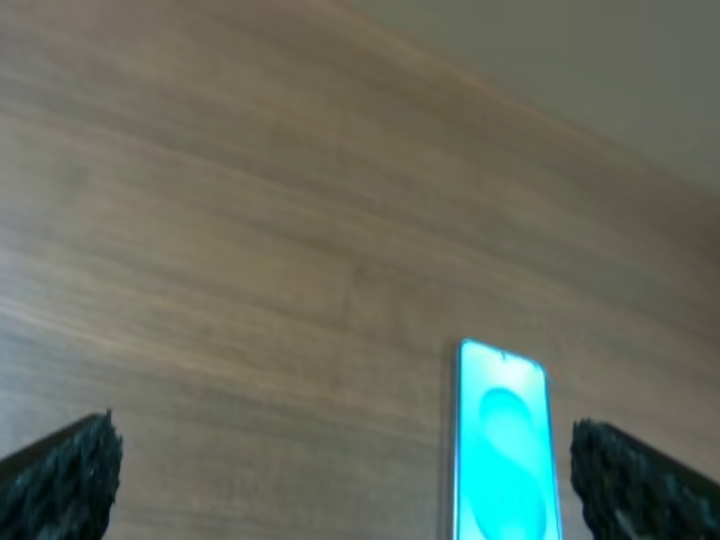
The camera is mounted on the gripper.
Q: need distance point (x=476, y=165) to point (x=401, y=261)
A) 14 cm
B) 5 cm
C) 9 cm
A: A) 14 cm
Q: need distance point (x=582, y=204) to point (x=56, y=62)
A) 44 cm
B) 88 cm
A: A) 44 cm
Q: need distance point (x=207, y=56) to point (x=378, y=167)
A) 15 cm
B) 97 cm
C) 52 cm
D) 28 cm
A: A) 15 cm
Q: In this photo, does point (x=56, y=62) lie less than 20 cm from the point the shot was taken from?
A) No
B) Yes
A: A) No
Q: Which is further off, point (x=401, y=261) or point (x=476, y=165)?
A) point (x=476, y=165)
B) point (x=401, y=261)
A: A) point (x=476, y=165)
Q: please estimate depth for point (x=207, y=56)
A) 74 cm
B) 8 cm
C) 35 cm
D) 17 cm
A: C) 35 cm
